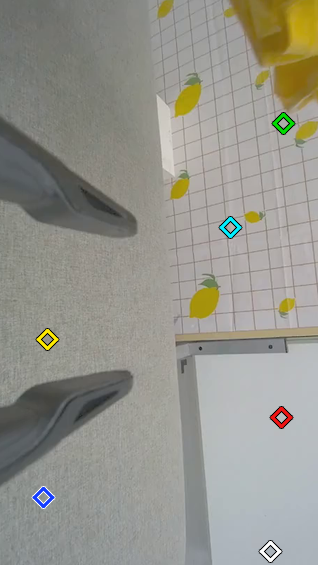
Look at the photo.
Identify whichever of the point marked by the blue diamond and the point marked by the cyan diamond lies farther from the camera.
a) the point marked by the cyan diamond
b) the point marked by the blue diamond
a)
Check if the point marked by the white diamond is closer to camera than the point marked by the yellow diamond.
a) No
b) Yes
a)
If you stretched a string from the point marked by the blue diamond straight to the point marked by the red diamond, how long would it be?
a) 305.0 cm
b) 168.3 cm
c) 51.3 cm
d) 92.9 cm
d)
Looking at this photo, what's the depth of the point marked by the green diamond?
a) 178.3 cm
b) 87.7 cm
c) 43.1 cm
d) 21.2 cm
b)
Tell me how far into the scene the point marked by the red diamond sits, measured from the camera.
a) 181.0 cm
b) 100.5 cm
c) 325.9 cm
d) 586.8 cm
b)
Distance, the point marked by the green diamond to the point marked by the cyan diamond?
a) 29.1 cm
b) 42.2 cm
a)
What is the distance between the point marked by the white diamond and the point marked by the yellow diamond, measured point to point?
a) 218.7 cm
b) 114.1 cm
b)
